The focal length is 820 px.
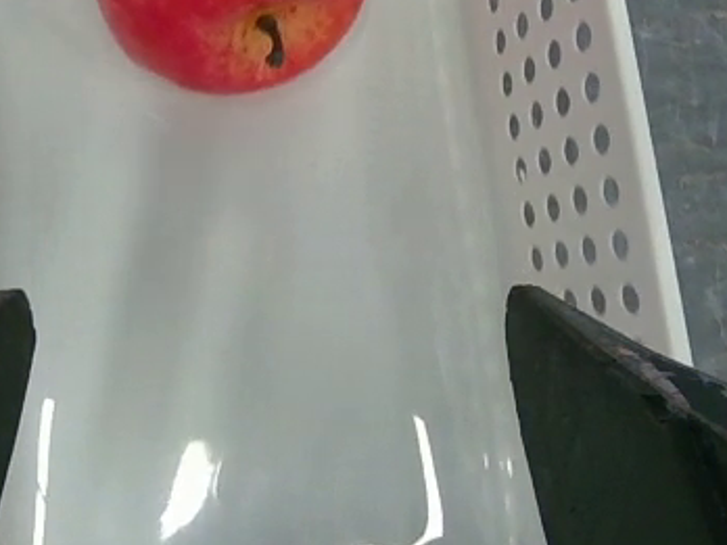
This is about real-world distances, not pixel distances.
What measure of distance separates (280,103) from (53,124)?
0.253ft

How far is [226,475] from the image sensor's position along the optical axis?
0.267 metres

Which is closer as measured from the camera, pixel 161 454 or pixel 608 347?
pixel 608 347

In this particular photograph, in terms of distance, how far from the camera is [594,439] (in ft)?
0.370

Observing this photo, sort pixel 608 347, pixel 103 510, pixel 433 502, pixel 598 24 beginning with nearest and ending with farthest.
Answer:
pixel 608 347
pixel 598 24
pixel 103 510
pixel 433 502

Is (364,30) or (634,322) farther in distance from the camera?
(364,30)

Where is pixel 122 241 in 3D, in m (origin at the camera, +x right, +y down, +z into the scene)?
(-0.079, -0.010, 0.262)

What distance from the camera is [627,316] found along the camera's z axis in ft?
0.760

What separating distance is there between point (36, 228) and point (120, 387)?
5.8 centimetres

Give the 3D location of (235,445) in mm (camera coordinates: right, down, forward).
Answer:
(-42, 56, 269)

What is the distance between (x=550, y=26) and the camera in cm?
24.7

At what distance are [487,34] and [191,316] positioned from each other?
14.1 centimetres

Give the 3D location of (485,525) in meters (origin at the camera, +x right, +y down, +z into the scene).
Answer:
(0.040, 0.085, 0.289)

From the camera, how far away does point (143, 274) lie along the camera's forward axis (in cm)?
26.4

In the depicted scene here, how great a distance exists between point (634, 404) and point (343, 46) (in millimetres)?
212

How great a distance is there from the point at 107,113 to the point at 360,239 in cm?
9.6

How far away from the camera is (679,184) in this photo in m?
0.317

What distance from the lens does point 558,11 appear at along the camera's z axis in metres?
0.241

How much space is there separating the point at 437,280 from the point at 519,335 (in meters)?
0.145

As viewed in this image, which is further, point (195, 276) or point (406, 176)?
point (406, 176)

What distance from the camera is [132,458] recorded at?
0.853 feet

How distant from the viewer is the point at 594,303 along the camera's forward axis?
0.247 m

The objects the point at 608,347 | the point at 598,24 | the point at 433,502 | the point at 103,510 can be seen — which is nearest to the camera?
the point at 608,347
